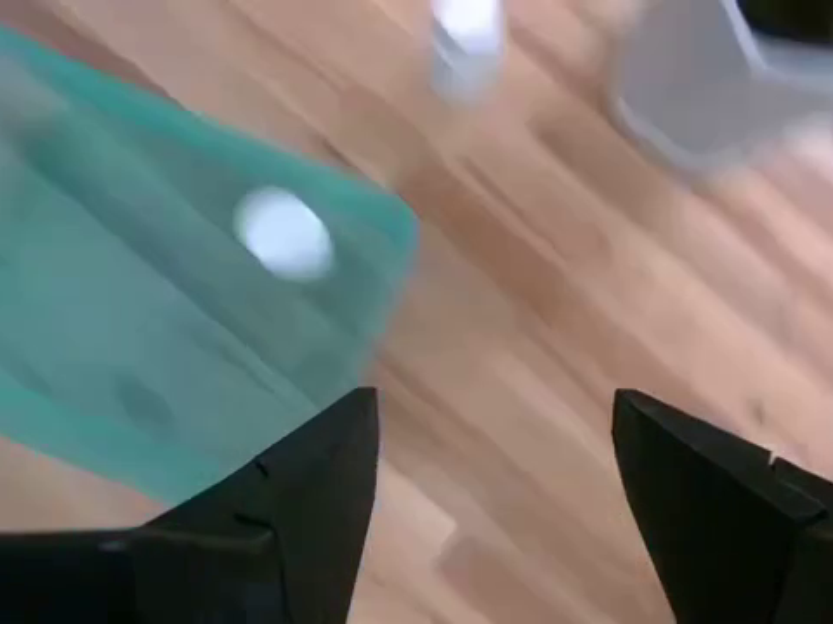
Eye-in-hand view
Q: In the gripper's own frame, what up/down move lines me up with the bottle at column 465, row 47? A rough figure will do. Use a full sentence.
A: The up/down offset of the bottle at column 465, row 47 from the tool axis, in the tool frame, is 9 cm up.
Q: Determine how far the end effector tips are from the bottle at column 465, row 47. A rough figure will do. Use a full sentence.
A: The Euclidean distance from the gripper fingertips to the bottle at column 465, row 47 is 26 cm.
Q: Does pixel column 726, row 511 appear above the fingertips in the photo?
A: No.
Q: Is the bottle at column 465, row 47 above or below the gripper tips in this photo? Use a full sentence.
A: In the photo, the bottle at column 465, row 47 is above the gripper tips.
